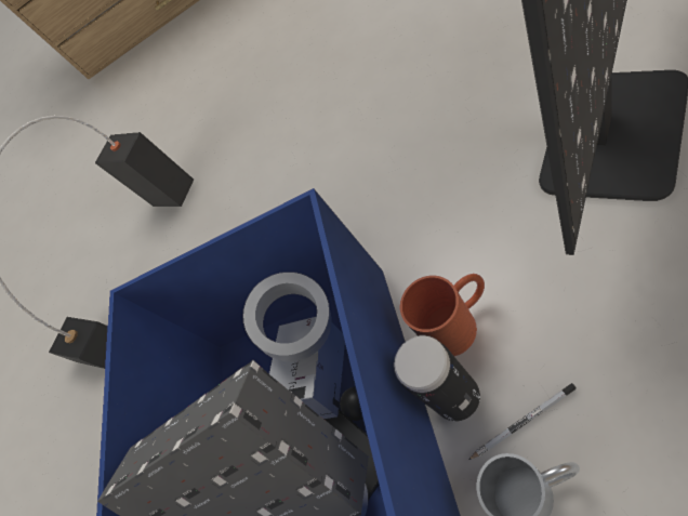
### How much distance separates the camera from the jar at <437, 378>?
49.9 centimeters

### What's the distance to the mug at <519, 486> from the camera position?
55.4 centimeters

### Is the spot at pixel <272, 160> farther from the camera than the pencil at <524, 421>, or is it the other way around?
the spot at pixel <272, 160>

